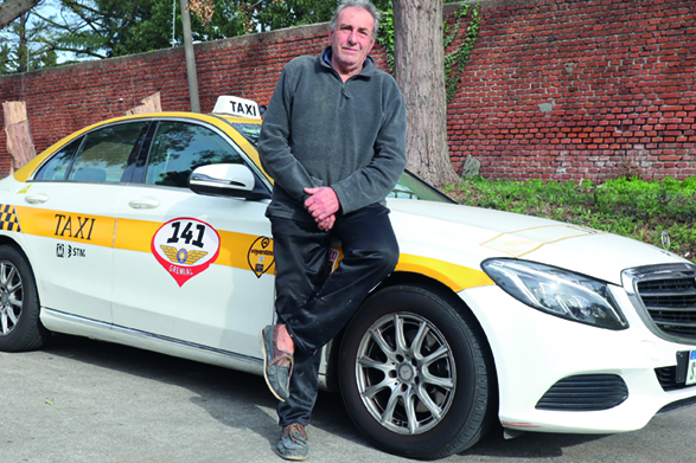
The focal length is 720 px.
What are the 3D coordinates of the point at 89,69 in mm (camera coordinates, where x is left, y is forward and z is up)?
(6572, 18270, 4129)

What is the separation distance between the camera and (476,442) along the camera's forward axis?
3.18 meters

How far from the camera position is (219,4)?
25900mm

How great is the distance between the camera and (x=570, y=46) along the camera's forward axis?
1117 centimetres

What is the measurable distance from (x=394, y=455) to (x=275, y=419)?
0.77 meters

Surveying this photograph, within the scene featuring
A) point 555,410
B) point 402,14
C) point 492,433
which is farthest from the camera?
point 402,14

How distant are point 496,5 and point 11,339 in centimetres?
955

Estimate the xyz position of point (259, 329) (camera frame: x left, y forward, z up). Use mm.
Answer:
(448, 3639, -495)

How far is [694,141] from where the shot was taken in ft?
33.2

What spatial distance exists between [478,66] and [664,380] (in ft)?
31.8

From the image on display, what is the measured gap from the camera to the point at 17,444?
126 inches

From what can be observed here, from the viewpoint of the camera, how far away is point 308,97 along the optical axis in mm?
3257

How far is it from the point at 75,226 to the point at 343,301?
219cm

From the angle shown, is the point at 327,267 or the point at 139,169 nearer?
the point at 327,267

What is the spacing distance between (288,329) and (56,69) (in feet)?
58.5

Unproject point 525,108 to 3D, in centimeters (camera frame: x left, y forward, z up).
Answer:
(-284, 1165, 197)

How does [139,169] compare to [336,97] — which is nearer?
[336,97]

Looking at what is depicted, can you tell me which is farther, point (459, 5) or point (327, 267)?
point (459, 5)

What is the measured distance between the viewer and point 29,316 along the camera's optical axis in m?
4.80

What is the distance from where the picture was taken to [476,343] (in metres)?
3.05

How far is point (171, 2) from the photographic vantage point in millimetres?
30101

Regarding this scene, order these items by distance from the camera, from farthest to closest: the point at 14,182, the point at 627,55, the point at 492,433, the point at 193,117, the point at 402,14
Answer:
the point at 627,55 → the point at 402,14 → the point at 14,182 → the point at 193,117 → the point at 492,433

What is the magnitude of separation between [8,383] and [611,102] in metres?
9.24
